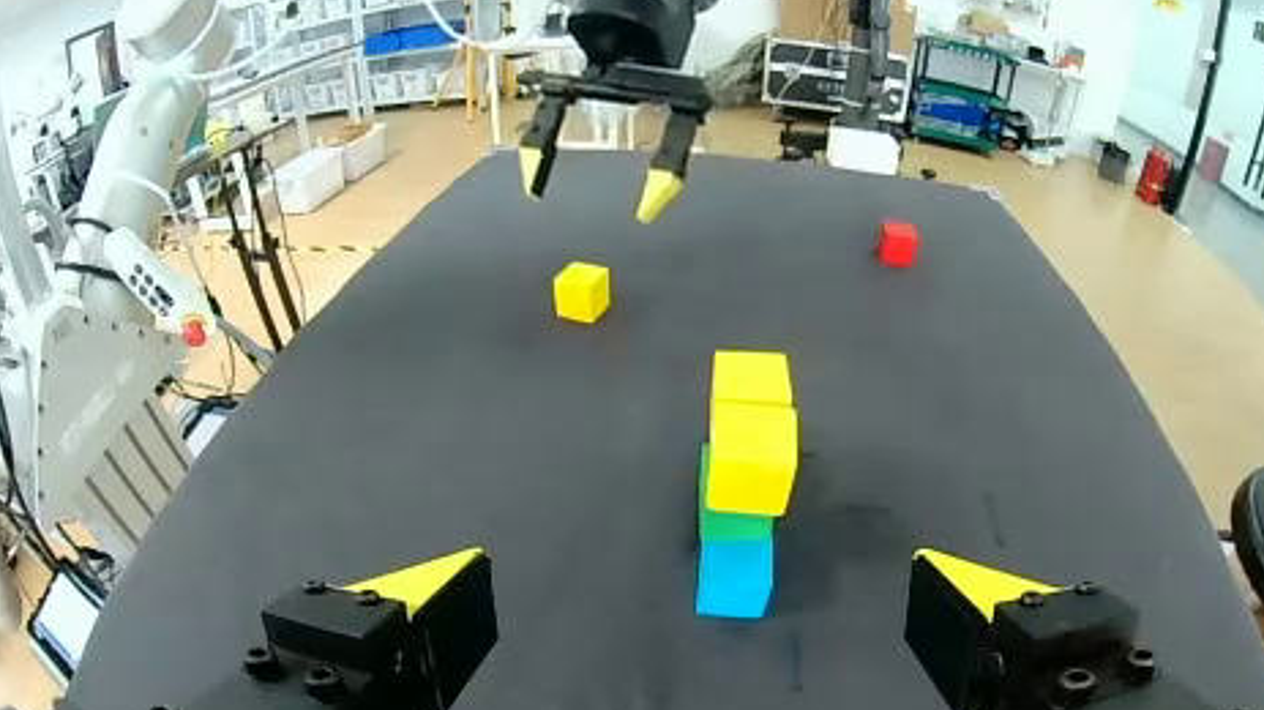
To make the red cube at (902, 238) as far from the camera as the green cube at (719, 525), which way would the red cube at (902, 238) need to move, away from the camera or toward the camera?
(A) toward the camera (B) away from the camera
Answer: A
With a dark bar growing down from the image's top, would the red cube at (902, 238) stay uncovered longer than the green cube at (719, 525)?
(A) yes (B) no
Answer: B
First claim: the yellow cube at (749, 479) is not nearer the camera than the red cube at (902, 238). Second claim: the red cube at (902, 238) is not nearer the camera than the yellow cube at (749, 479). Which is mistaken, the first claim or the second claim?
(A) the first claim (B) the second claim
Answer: A
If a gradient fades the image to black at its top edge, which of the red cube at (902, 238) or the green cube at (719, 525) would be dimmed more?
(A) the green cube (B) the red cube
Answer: B
